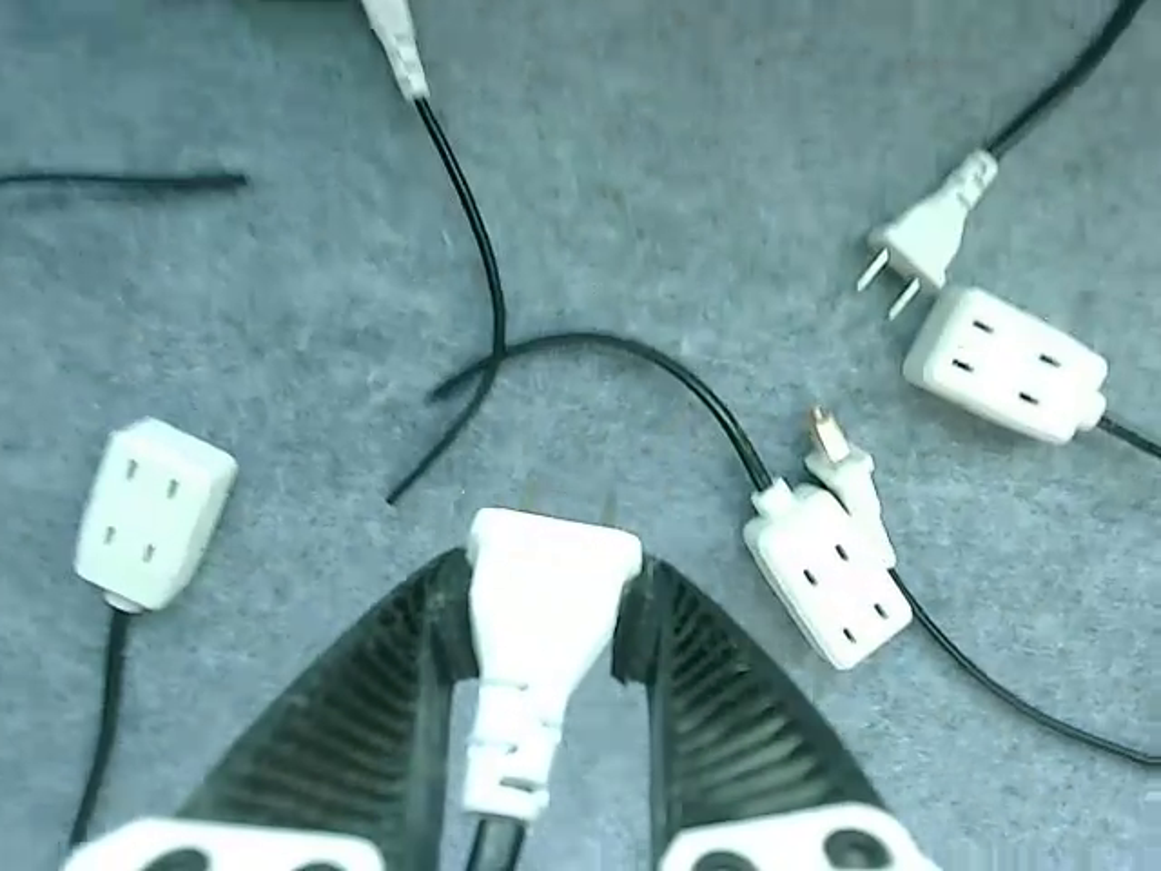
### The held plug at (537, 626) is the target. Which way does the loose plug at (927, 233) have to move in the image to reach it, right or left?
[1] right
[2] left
2

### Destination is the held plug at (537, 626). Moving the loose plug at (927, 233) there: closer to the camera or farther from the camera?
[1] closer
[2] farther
1

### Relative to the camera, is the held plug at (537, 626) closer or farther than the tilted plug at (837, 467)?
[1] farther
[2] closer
2

